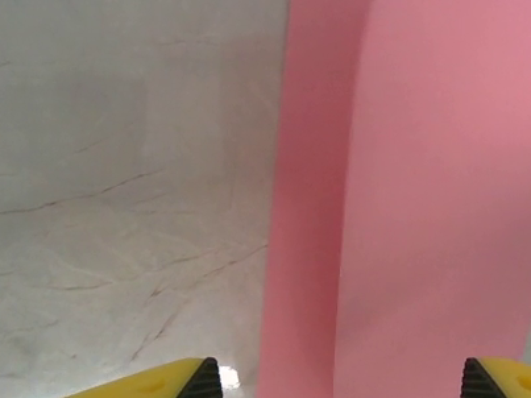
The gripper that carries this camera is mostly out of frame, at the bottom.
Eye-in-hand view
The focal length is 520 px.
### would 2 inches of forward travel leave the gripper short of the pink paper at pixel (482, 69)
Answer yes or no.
yes

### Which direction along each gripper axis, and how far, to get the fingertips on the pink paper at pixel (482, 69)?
0.051 metres right; 0.031 metres up; 0.113 metres forward

